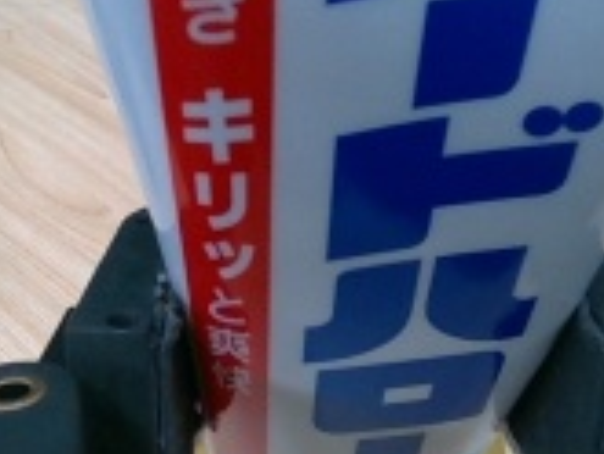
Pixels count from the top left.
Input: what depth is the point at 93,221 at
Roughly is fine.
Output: about 0.38 metres
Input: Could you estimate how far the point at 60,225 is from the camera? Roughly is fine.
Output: about 0.37 metres
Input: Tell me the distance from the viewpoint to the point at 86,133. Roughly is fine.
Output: about 0.42 metres
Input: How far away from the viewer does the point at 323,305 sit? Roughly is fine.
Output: about 0.07 metres
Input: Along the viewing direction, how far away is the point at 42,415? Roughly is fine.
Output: about 0.06 metres
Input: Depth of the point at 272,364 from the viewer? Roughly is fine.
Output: about 0.07 metres
